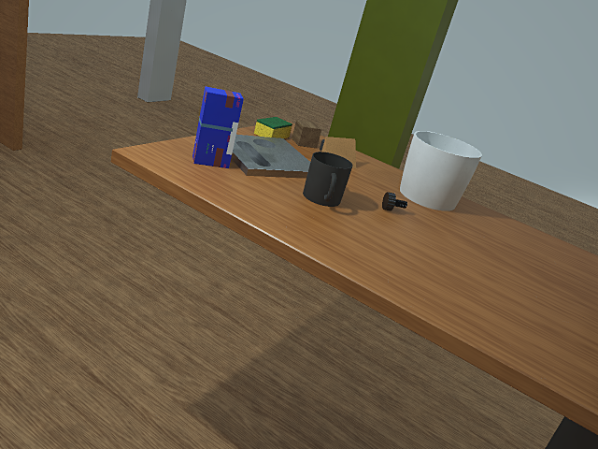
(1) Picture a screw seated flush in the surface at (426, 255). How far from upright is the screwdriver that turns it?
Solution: ~0 deg
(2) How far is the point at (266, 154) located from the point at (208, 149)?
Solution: ~16.4 centimetres
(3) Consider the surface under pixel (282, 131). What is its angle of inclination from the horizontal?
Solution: ~89 deg
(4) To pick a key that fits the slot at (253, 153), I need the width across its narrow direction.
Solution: ~3.5 centimetres
